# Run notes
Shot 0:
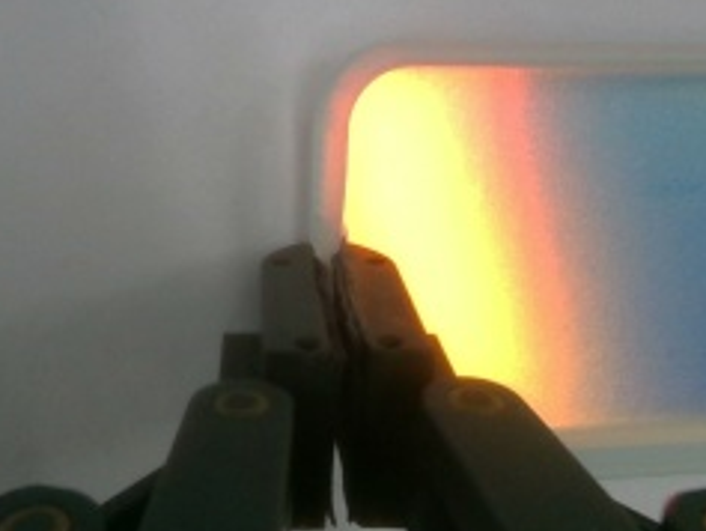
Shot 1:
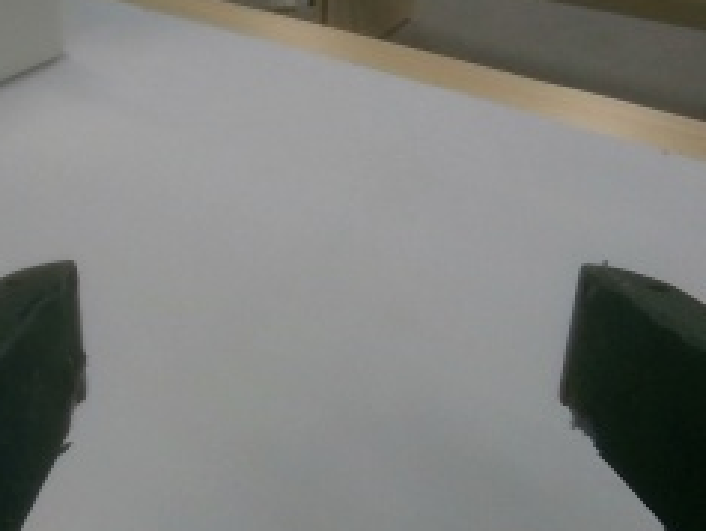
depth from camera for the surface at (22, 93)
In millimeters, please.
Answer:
382 mm
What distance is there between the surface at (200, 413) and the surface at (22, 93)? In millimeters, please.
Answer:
271 mm
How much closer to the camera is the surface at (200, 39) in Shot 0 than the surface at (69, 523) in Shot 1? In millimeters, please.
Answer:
91 mm
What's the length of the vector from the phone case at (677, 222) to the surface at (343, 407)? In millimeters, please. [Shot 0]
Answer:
62 mm
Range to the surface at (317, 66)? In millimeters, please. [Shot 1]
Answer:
432 mm
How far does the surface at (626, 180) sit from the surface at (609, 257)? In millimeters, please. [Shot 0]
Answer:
12 mm
